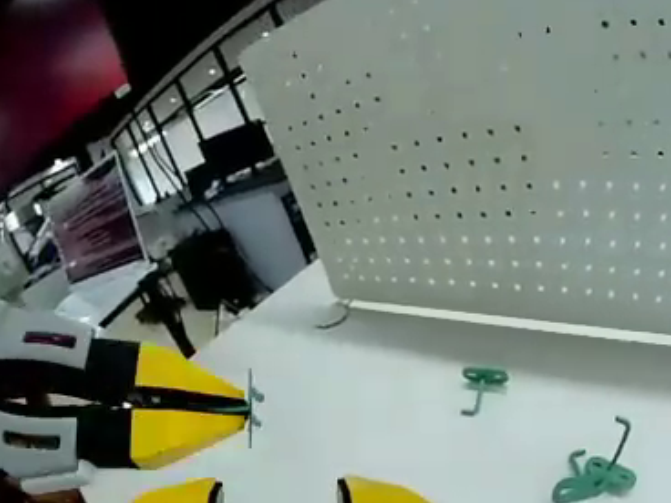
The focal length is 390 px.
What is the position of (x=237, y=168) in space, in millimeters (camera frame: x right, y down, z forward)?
(-740, -659, 2893)

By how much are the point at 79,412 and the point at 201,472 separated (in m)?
0.26

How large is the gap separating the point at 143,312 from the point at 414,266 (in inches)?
127.15

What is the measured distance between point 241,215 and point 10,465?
2.46 metres

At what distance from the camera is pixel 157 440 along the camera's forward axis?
0.12 m

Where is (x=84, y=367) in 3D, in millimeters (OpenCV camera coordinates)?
(-99, 44, 125)

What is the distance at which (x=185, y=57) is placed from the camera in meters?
4.37

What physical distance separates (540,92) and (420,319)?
0.29 m

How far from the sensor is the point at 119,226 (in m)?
0.68

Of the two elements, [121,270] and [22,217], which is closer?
[121,270]

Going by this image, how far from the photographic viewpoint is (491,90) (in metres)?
0.29

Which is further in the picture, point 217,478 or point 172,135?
point 172,135

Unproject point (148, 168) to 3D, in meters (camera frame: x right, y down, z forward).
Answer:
(-2.882, -1.390, 5.487)

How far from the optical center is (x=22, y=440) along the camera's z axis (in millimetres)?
98

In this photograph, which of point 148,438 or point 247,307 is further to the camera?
point 247,307

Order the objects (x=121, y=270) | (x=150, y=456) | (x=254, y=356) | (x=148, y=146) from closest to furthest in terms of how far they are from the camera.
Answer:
(x=150, y=456)
(x=254, y=356)
(x=121, y=270)
(x=148, y=146)

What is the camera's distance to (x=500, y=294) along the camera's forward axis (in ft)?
1.25

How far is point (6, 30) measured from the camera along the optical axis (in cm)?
45.3

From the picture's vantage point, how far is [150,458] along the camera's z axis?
0.369ft

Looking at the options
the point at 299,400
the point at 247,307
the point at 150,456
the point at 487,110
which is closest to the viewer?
the point at 150,456

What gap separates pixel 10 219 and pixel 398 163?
240.07 inches

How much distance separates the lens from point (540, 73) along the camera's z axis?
25.8cm

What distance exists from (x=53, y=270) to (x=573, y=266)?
4.64 m
